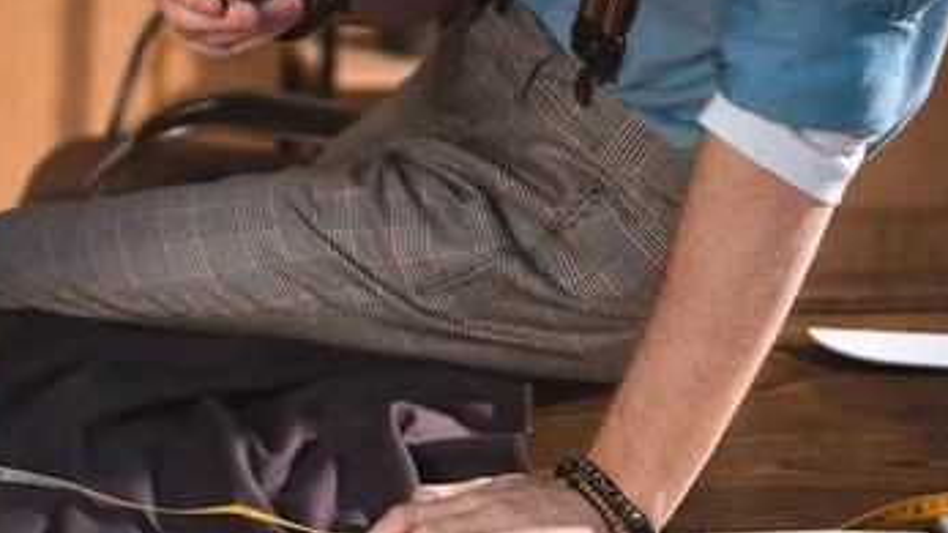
- excess range of the plaid trousers near x=383, y=228 relative to the white shirt cuff near x=790, y=148: 0.32 m.
- spatial distance the spot at pixel x=662, y=168 to the white shirt cuff near x=790, y=148: 0.23 m.
- the plaid trousers near x=383, y=228 → the spot at pixel x=837, y=367 length: 0.41 m.
- estimated depth of the spot at pixel x=315, y=435: 2.08 m.
- distance from camera to the spot at pixel x=463, y=170: 2.25 m.
- the spot at pixel x=662, y=168 distance to camera: 2.14 m.
- the spot at pixel x=837, y=367 camera distance: 2.34 m.
- Euclidean the spot at pixel x=315, y=435–the spot at pixel x=463, y=170: 0.29 m.
